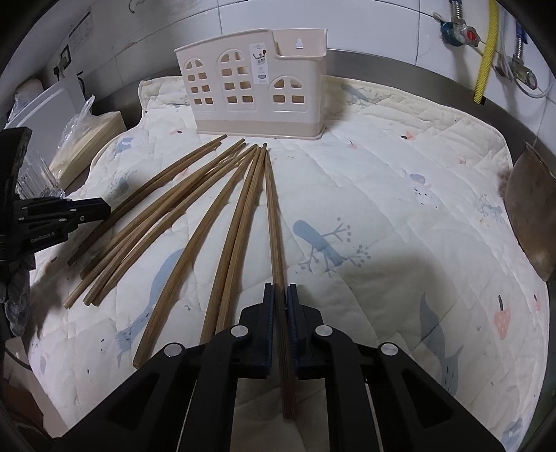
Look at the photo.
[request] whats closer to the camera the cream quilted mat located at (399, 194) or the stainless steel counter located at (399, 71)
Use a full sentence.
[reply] The nearer to the camera, of the cream quilted mat located at (399, 194) and the stainless steel counter located at (399, 71), is the cream quilted mat.
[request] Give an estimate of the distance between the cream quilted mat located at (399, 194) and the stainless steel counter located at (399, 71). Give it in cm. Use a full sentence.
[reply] Going straight from the cream quilted mat located at (399, 194) to the stainless steel counter located at (399, 71) covers 22.0cm.
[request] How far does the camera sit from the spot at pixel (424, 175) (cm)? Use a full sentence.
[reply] The camera is separated from the spot at pixel (424, 175) by 19.6cm.
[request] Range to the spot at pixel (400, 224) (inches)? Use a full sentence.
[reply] Along the camera's viewing axis, the spot at pixel (400, 224) is 6.1in out.
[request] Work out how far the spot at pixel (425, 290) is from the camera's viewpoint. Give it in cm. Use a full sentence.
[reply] The spot at pixel (425, 290) has a depth from the camera of 11.8cm.
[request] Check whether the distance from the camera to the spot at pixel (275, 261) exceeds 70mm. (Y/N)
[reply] Y
